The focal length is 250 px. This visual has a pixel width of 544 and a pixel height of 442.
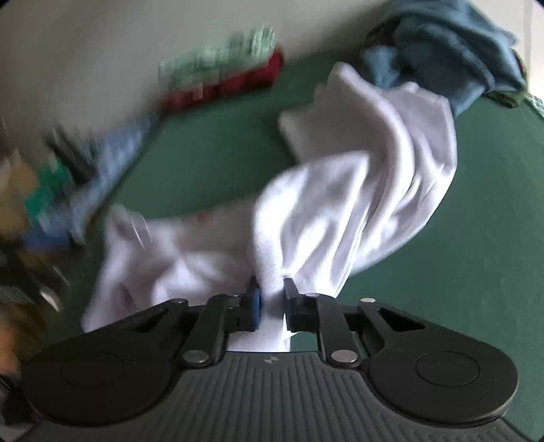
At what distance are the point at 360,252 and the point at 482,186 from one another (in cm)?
16.9

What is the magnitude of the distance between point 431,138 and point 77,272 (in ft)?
1.493

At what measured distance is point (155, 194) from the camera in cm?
32.1

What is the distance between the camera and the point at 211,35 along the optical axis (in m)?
0.437

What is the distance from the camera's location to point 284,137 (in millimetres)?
315

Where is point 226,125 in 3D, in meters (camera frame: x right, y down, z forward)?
(-0.072, -0.155, 0.382)

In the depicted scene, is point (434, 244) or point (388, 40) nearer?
point (434, 244)

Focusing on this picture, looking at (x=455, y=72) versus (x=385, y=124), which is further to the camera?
(x=455, y=72)

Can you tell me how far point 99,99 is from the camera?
28.21 inches

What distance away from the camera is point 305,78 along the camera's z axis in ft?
1.400

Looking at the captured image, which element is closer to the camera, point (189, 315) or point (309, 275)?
point (189, 315)

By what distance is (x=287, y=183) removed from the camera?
6.88 inches

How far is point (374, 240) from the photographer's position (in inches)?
6.46

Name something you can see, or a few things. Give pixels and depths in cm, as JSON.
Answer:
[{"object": "green cover", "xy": [459, 272], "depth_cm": 15.7}]

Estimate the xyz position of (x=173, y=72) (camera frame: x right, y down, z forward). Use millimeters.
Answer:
(-216, -330, 459)

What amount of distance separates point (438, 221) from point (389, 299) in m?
0.081

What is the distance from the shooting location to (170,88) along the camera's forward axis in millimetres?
481

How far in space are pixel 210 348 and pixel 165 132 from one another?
0.468 metres
